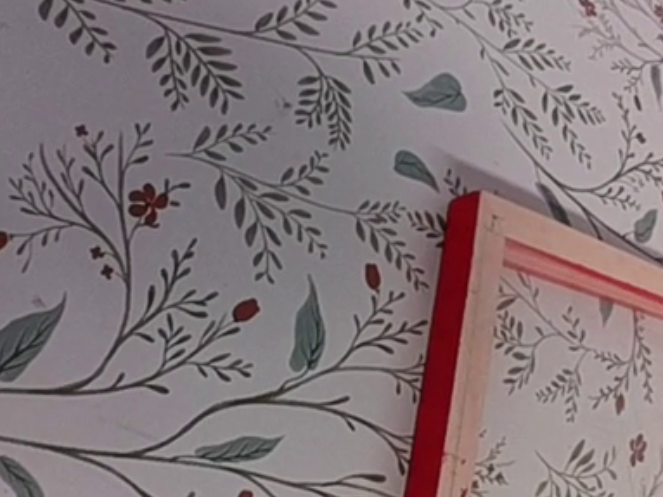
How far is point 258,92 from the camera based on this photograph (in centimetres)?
20.9

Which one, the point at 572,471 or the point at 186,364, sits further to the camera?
the point at 572,471

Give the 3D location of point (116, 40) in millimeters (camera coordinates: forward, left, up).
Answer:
(188, 76, 71)

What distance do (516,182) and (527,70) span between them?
0.063 metres

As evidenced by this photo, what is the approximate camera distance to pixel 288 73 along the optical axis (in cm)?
21.5

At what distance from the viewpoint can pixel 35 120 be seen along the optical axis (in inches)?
6.84

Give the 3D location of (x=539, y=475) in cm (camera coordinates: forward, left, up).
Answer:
(23.8, -9.0, -10.2)

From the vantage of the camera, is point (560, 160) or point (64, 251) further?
point (560, 160)

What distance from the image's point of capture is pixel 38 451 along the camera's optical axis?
160 millimetres

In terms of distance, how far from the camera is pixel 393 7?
0.242m

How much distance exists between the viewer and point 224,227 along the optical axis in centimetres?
19.7

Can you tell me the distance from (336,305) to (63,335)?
0.310ft

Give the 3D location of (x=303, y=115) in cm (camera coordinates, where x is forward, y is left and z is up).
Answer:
(21.6, 1.1, 4.9)

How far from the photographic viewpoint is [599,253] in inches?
9.72

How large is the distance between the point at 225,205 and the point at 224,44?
60 mm

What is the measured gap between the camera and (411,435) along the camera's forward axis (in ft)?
0.702

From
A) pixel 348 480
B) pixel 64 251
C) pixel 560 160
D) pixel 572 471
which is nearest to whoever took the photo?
pixel 64 251

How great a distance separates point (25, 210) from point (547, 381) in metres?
0.220

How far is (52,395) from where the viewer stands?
16.5 cm

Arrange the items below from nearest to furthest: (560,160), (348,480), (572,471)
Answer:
(348,480), (572,471), (560,160)

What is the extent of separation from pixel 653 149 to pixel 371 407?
23.6 cm

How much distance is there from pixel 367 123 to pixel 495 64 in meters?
0.082

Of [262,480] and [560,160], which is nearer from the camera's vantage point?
[262,480]
